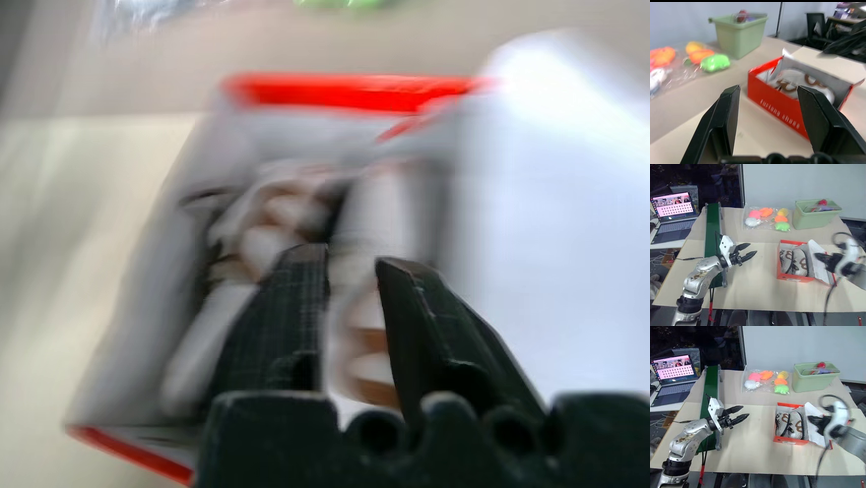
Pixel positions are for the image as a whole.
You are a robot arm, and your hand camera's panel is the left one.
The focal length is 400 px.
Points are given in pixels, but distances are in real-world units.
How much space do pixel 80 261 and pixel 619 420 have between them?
0.346 m

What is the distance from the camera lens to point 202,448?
0.169ft

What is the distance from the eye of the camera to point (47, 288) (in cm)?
31.0

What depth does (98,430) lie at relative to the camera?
0.529 ft

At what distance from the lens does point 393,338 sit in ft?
0.271

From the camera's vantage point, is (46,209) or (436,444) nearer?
(436,444)

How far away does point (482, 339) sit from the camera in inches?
2.60

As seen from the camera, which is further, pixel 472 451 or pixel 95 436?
pixel 95 436

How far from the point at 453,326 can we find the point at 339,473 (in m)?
0.031

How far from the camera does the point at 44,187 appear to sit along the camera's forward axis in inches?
14.21

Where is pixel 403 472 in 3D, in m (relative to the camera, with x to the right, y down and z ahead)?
(0.010, 0.029, 0.050)

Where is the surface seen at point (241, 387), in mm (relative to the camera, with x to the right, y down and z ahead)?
(-13, 24, 65)

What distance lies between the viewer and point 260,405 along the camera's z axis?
0.057 m

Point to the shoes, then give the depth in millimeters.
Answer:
[265, 233], 203 millimeters

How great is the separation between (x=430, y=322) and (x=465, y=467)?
23 millimetres

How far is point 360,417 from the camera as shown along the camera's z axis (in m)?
0.057

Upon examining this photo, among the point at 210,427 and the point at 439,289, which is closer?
the point at 210,427
